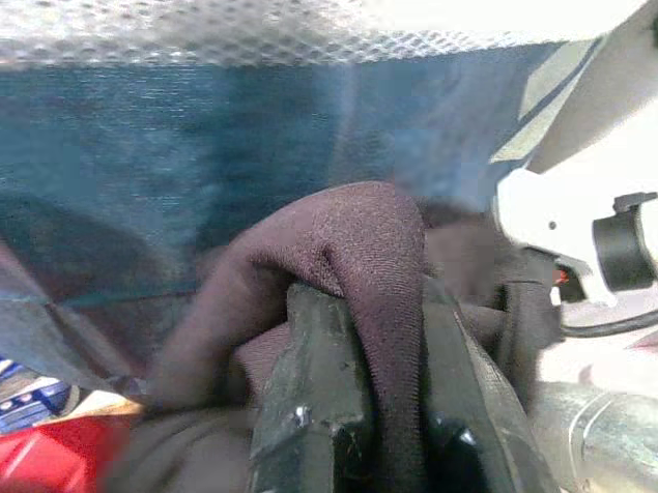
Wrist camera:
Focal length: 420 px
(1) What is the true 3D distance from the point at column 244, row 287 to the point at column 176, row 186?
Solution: 167 mm
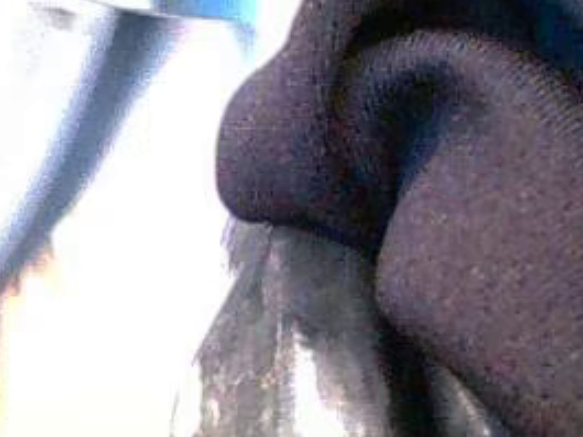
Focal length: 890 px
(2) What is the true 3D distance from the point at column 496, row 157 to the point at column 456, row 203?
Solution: 4 mm
